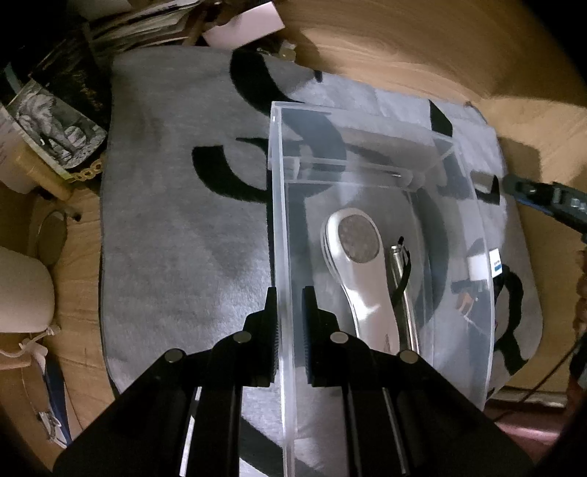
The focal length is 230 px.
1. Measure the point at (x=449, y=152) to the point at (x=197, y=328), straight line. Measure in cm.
~25.2 cm
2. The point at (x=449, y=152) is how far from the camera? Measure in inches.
~5.9 in
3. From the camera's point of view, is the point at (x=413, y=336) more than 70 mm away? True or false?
True
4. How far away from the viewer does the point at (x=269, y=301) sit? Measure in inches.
~4.0 in
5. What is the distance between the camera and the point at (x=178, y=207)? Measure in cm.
~17.1 cm
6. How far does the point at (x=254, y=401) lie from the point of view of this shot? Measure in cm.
~14.0 cm
